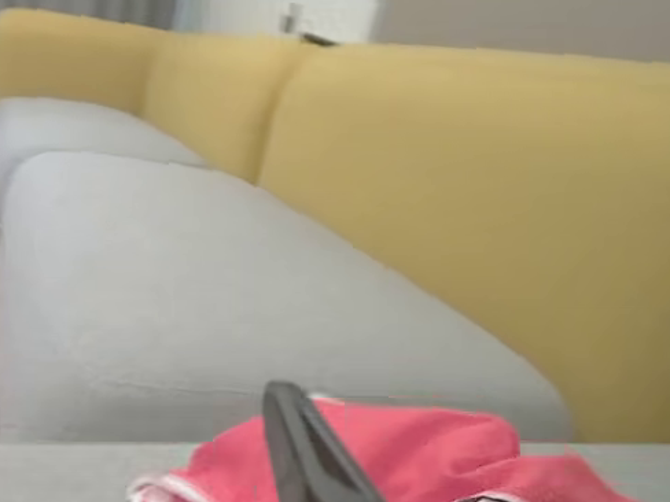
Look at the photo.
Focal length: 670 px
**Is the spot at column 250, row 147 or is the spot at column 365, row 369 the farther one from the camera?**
The spot at column 250, row 147

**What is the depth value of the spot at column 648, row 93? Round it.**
3 ft

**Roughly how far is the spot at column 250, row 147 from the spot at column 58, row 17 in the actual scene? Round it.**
4 ft

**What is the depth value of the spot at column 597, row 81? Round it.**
3 ft

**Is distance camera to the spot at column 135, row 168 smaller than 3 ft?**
Nope

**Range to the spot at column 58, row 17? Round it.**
8 ft

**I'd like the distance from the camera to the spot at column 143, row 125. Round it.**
7 ft

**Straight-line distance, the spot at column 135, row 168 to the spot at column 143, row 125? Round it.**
3 ft

